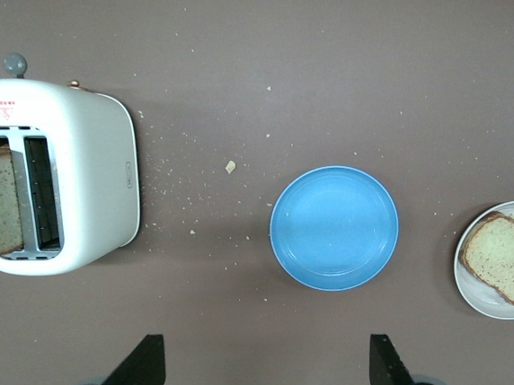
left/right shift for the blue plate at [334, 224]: Right by 0.080 m.
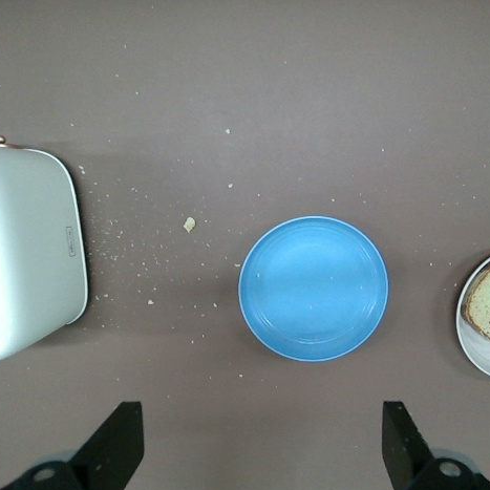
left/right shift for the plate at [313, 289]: Right by 0.041 m.
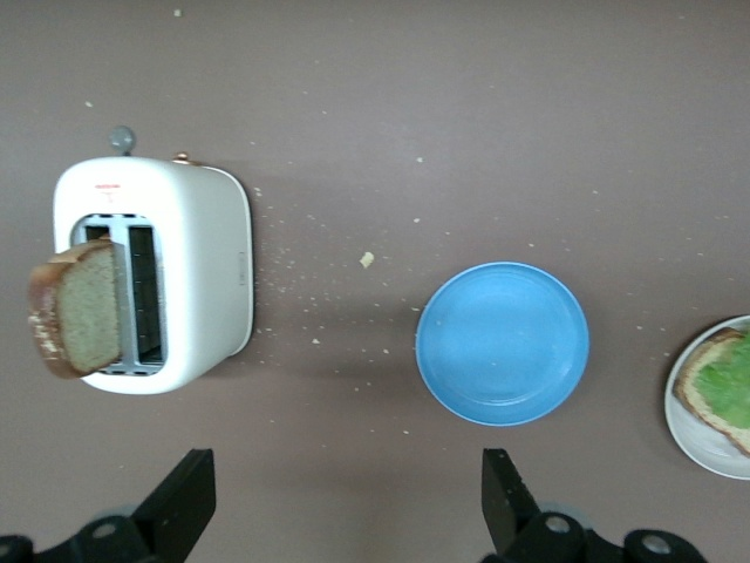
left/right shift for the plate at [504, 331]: Right by 0.160 m.
